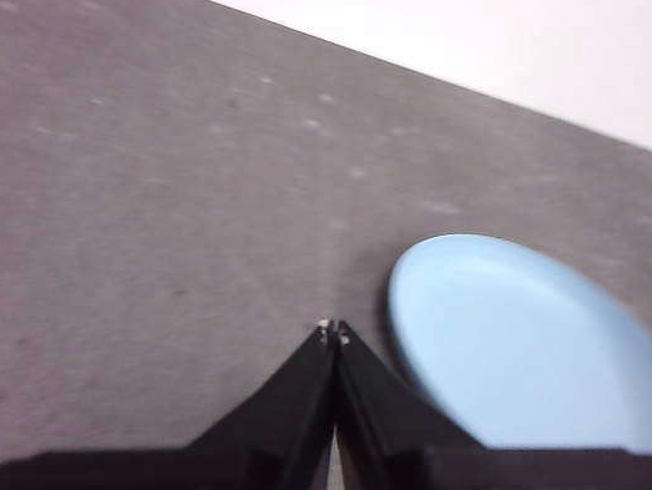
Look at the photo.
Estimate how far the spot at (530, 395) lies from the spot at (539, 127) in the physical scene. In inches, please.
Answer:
approximately 21 inches
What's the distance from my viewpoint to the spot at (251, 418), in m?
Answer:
approximately 0.09 meters
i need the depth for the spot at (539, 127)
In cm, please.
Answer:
approximately 78 centimeters
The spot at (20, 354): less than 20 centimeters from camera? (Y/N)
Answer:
N
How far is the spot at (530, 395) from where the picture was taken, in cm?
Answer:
approximately 34 centimeters
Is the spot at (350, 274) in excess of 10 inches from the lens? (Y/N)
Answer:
Y
